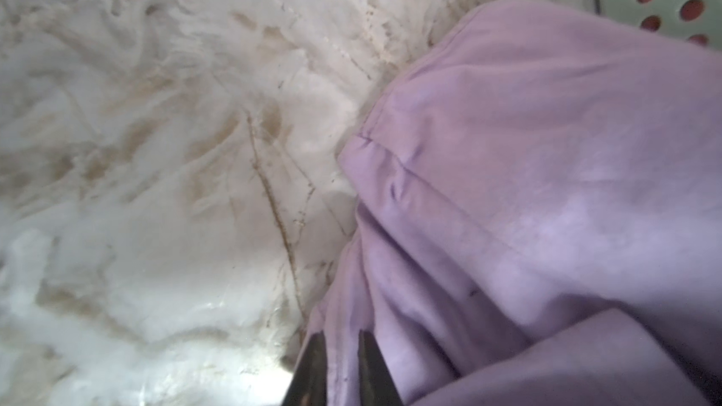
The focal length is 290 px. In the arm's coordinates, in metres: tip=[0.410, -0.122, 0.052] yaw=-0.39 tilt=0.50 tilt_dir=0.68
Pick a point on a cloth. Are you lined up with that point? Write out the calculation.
Cloth: at (546, 276)
Spot straight below the gripper: (322, 310)
Offset right in the picture ≈ 0.060 m
Offset up in the picture ≈ 0.026 m
Picture right, in the arm's axes = (cos(yaw), sin(yaw)) = (cos(-0.39), sin(-0.39)) = (0.925, -0.380)
Picture up, in the arm's axes = (-sin(yaw), cos(yaw)) = (0.380, 0.925)
Move = offset right × picture right + offset up × picture up = 0.060 × (0.925, -0.380) + 0.026 × (0.380, 0.925) = (0.065, 0.001) m
Goal = tip + move = (0.410, -0.122) + (0.065, 0.001) = (0.475, -0.121) m
Length of the move = √(0.065² + 0.001²) = 0.065 m
Lined up (within 0.02 m)? 0.065 ≥ 0.02, so no
